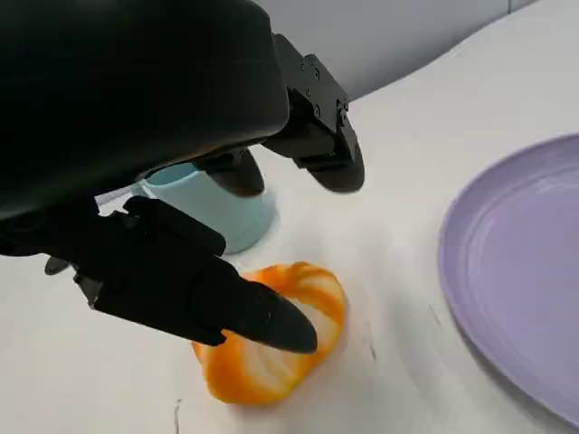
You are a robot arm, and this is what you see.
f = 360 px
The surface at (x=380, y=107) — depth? 415 millimeters
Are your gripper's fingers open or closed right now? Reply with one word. Open
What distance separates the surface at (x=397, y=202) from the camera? 305 millimeters
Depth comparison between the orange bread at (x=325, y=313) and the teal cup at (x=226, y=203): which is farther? The teal cup
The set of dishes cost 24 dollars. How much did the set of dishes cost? The set of dishes cost 24 dollars.
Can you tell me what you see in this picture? My black gripper is over a white surface with an orange-and-white bread-like object, a light teal cup and a purple plate at the right.
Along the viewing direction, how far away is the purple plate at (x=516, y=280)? 222 millimeters
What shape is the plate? The plate looks round.
